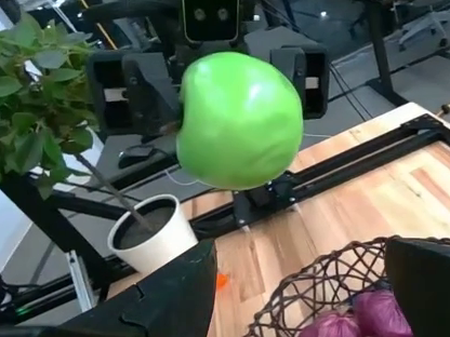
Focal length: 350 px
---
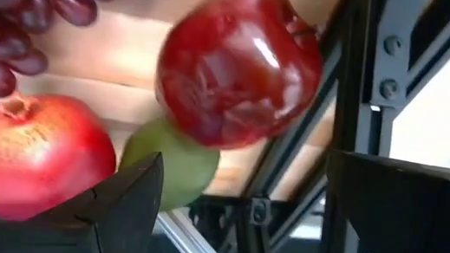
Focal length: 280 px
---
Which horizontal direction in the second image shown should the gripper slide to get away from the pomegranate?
right
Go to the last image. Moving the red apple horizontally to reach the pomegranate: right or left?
left
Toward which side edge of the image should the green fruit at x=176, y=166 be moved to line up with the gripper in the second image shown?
right
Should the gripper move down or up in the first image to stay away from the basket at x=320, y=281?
up
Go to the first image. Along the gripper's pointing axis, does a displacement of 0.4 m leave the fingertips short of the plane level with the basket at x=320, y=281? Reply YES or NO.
NO
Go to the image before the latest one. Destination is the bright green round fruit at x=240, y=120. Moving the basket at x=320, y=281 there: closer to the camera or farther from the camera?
closer
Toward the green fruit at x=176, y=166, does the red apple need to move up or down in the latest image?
down
